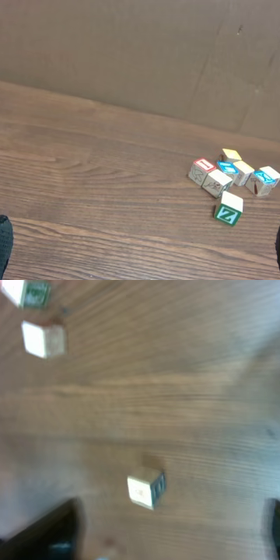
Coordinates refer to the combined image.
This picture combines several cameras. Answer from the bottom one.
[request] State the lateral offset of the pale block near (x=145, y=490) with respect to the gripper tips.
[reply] left 3.1 centimetres
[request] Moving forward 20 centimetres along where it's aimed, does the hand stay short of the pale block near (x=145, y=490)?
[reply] no
